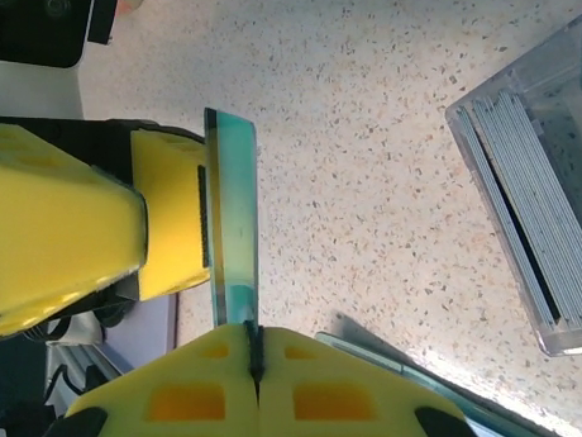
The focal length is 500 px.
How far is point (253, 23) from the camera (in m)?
0.396
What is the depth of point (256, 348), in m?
0.078
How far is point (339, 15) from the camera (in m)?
0.322
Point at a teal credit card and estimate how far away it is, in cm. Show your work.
Location: (232, 217)
Endpoints: (230, 114), (234, 321)
Apparent size = √((234 - 230)² + (321 - 114)²) = 207 px
Actual size ≈ 3.7 cm
Distance = focal length · actual size / apparent size = 500 · 3.7 / 207 = 8.9 cm
